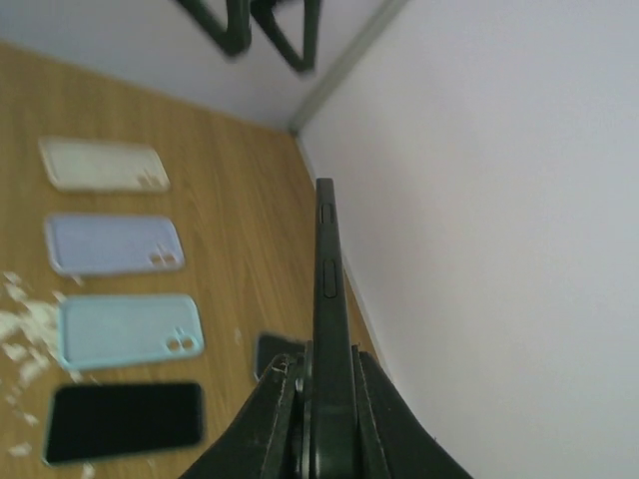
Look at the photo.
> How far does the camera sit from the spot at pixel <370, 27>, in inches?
Close to 30.2 inches.
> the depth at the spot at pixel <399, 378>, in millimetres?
Depth: 671 millimetres.
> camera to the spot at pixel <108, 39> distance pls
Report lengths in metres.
It's roughly 0.637 metres from the lens.
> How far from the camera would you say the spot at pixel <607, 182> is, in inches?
18.5 inches from the camera.
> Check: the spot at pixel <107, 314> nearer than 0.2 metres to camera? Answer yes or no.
no
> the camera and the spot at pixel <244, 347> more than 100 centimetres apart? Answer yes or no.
no
